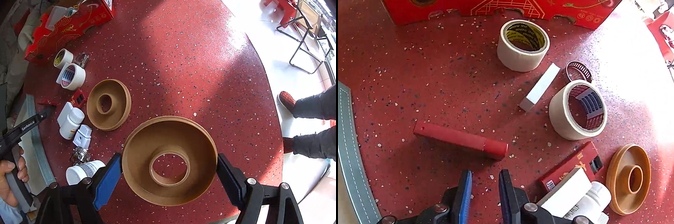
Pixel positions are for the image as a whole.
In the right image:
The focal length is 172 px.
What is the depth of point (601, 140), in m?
0.152
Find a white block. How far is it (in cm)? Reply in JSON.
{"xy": [540, 88], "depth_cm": 13.1}
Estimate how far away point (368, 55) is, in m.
0.146
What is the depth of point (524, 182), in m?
0.138
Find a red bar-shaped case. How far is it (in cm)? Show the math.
Position in the image: (460, 140)
Opposite edges: (413, 128), (507, 152)
Span in the image = √((507 - 413)² + (152 - 128)²) = 97 px
True span ≈ 6.7 cm
Distance from the camera = focal length × true span / span in the image = 172 × 6.7 / 97 = 11.9 cm
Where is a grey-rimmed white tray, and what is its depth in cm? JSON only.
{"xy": [346, 136], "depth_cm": 11.2}
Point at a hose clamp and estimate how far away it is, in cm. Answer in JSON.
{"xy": [579, 71], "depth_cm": 16.0}
